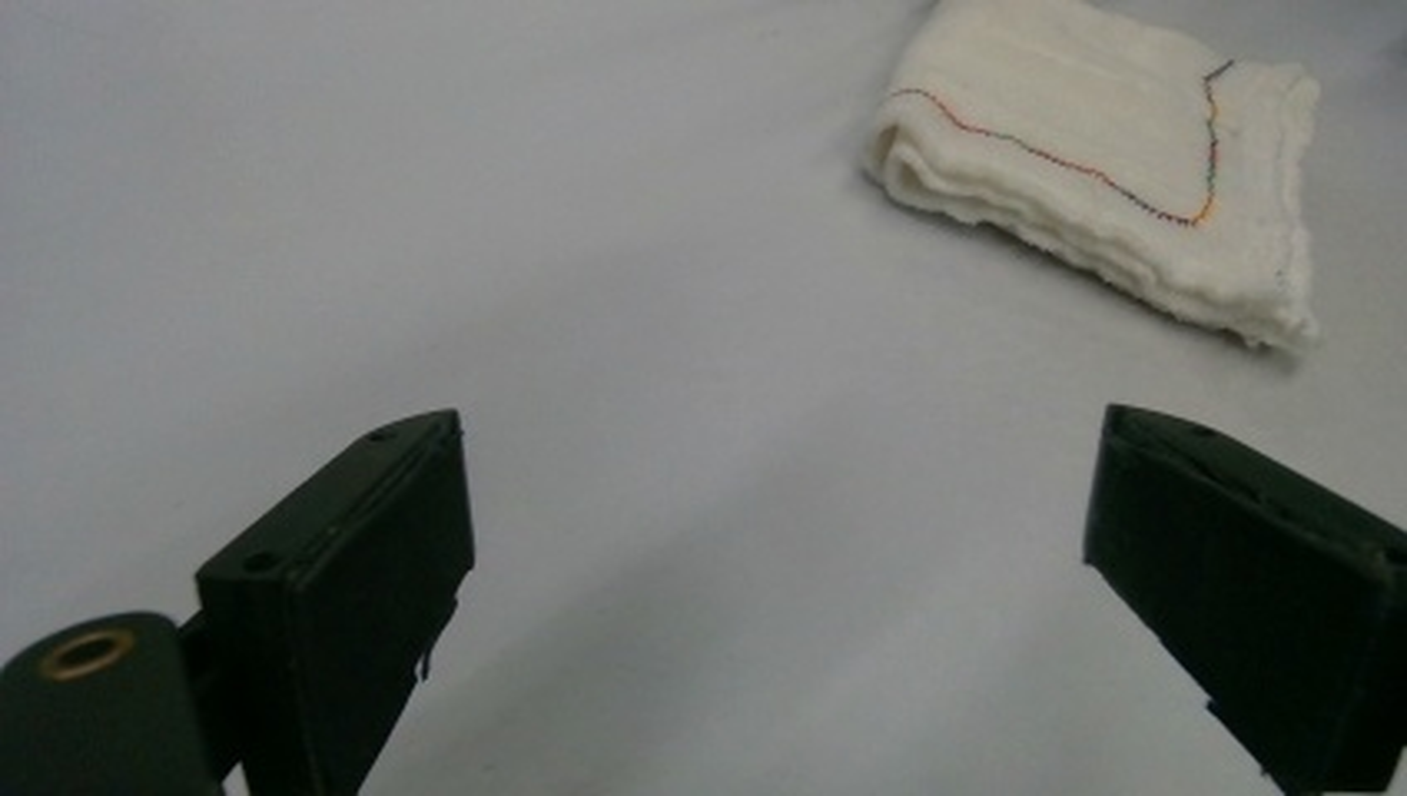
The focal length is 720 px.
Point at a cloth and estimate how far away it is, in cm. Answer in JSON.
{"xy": [1110, 154], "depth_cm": 22.5}
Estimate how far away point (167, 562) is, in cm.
13.9
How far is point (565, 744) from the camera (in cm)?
12.8
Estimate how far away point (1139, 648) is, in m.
0.150
